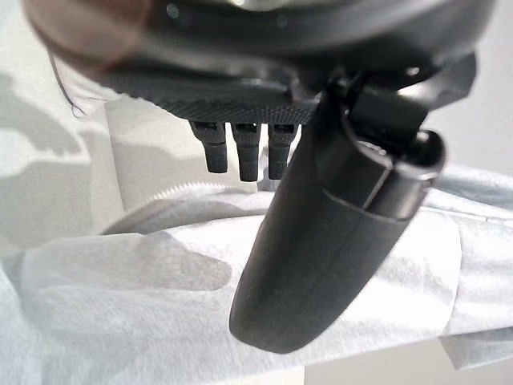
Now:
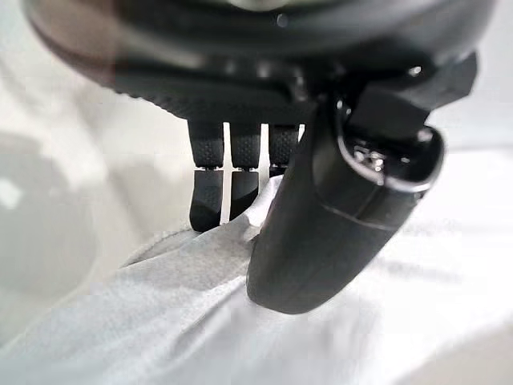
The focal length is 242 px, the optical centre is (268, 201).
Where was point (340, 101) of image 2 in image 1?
on the gripper
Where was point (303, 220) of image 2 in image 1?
on the gripper
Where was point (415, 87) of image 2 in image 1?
on the gripper
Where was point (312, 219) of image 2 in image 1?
on the gripper
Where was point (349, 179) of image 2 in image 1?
on the gripper
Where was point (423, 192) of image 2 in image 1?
on the gripper
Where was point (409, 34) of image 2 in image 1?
on the gripper
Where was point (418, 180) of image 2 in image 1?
on the gripper
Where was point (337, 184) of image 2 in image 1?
on the gripper
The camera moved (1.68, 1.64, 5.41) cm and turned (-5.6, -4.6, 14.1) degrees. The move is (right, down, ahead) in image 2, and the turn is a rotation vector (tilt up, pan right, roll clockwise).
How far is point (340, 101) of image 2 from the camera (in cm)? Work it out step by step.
Match in image 1: it moves with the camera, so can't triangulate
Estimated depth: about 5.3 cm
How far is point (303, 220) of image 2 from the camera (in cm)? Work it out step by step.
Match in image 1: it moves with the camera, so can't triangulate
Estimated depth: about 6.6 cm
